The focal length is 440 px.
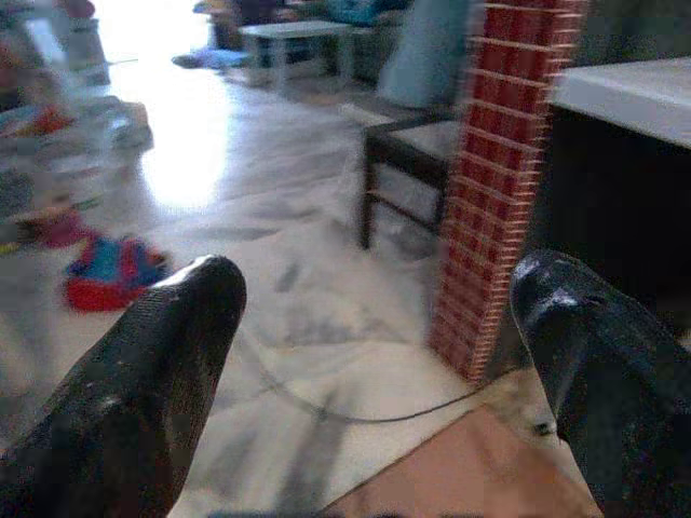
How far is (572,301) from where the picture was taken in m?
0.08

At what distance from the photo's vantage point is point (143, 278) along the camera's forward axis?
1196 mm

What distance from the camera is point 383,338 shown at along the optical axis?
1.11m

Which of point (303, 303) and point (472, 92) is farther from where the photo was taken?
point (303, 303)

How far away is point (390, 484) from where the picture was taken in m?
0.82

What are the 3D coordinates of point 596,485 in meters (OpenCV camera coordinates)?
(0.041, 0.038, 0.073)

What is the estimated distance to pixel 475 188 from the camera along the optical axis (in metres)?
0.80

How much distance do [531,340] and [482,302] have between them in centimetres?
81.6

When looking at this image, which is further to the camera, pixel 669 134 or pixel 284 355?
pixel 284 355

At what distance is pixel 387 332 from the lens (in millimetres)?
1123

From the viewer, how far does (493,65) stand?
26.72 inches

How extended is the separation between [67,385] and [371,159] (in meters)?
1.21

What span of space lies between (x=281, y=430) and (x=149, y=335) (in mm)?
911

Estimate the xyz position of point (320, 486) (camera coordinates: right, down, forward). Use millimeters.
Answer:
(-56, 428, 820)

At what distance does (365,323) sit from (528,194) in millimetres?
564

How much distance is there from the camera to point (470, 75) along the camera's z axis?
72.1 centimetres

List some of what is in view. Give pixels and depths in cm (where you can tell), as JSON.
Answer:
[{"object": "cable", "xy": [377, 420]}, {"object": "dark stool", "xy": [410, 161], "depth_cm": 111.8}]

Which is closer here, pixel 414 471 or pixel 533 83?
pixel 533 83
